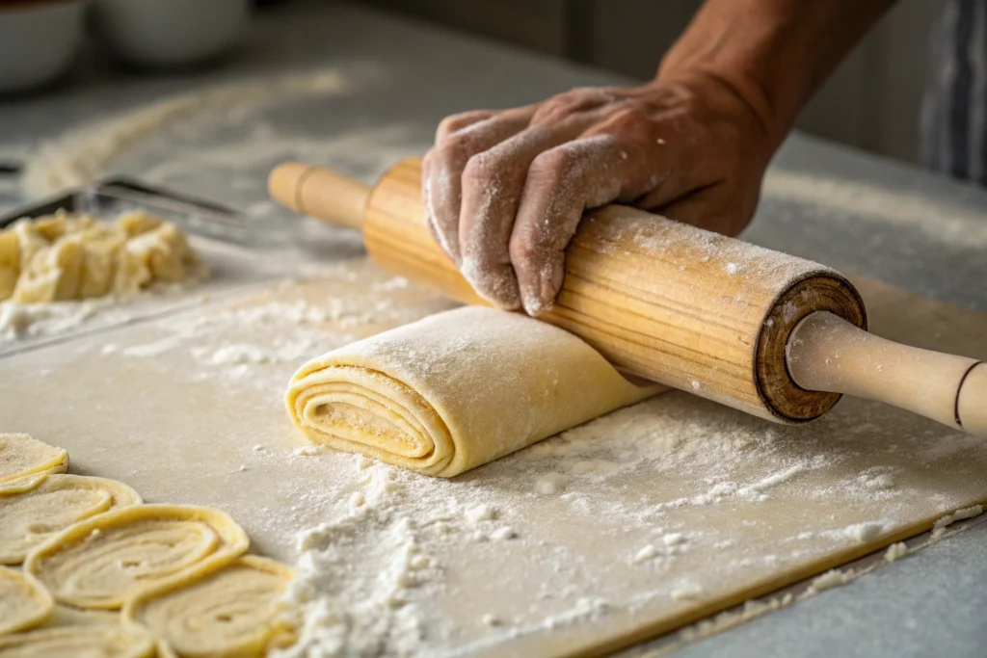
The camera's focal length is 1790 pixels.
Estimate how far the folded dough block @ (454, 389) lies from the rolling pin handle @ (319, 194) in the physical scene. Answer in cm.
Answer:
~22.9 cm
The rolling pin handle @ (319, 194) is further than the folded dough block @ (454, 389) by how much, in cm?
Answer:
~19.8 cm
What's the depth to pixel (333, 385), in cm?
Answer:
~70.1 cm
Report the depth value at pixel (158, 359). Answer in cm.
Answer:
~79.2 cm
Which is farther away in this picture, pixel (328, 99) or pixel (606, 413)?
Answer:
Pixel (328, 99)
